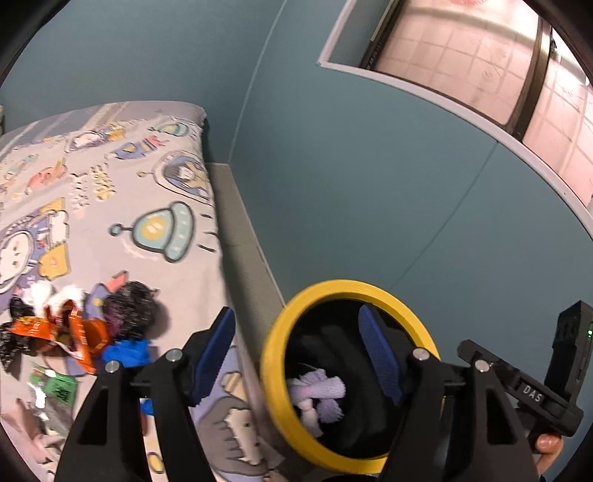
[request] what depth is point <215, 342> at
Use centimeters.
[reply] 8.7 cm
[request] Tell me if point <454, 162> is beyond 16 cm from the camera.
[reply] yes
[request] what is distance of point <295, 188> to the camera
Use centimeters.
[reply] 81.5 cm
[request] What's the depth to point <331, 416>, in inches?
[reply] 15.0 in
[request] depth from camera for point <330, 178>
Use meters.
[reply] 0.642 m
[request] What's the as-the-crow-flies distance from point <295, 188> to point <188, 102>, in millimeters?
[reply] 1023 mm
